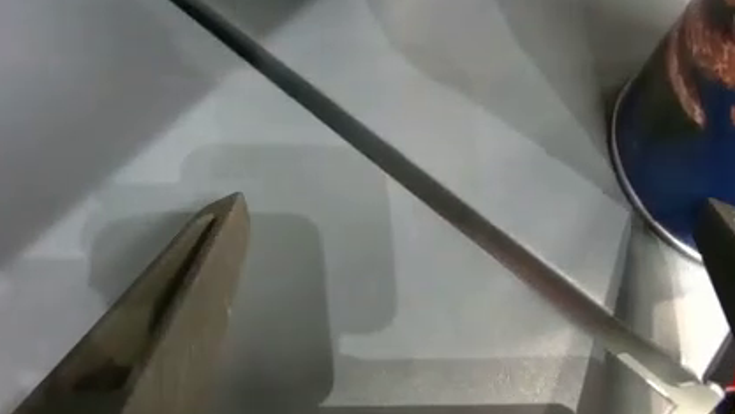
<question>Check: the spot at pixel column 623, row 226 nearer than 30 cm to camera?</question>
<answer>yes</answer>
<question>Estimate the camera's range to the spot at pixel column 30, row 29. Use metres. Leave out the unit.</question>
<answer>0.163</answer>
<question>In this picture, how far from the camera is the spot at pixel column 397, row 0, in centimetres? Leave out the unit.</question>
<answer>16.5</answer>
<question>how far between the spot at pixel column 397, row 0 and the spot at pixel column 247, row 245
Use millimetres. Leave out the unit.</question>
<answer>81</answer>
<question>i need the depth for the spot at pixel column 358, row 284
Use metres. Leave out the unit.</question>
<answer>0.134</answer>
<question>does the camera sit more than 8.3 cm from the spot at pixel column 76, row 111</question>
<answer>yes</answer>
